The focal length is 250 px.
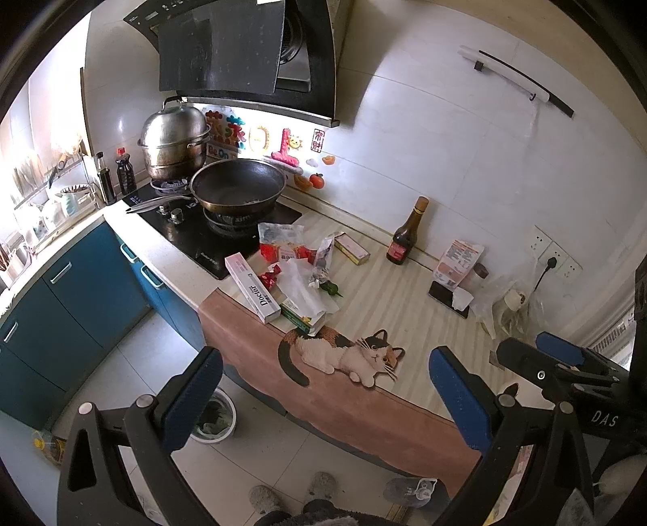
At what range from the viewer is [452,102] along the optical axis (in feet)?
1.571

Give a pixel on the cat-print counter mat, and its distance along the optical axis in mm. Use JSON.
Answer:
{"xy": [384, 307], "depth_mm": 645}

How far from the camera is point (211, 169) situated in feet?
2.324

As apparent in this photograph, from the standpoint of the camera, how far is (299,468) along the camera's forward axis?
92.3cm

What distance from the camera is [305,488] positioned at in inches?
33.78

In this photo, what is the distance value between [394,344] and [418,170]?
0.501 m

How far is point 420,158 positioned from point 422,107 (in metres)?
0.157

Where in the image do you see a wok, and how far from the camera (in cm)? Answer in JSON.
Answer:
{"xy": [239, 189], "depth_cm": 74.0}

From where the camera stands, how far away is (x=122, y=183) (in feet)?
2.522

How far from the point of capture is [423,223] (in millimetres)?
752

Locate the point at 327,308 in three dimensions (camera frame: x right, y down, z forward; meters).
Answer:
(0.010, 0.082, 0.611)

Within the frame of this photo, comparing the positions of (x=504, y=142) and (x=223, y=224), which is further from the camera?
(x=223, y=224)

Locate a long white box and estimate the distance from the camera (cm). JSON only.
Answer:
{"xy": [252, 287], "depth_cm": 59.7}

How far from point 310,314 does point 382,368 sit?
0.695 ft

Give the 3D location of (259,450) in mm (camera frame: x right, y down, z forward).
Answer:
(-308, 844, 955)

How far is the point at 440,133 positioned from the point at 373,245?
0.423m

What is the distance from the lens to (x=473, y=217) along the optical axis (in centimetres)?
64.9

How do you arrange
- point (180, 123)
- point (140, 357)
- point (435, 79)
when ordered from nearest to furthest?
point (435, 79) → point (180, 123) → point (140, 357)

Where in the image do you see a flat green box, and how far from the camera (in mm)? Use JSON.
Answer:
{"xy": [301, 317], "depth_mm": 577}

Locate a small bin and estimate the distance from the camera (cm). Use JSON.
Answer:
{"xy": [212, 416], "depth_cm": 94.0}

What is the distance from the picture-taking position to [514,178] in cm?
51.0

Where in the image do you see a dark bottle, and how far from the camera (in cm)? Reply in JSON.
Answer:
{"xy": [406, 239], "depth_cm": 73.0}

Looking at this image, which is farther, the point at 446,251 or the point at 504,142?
the point at 446,251
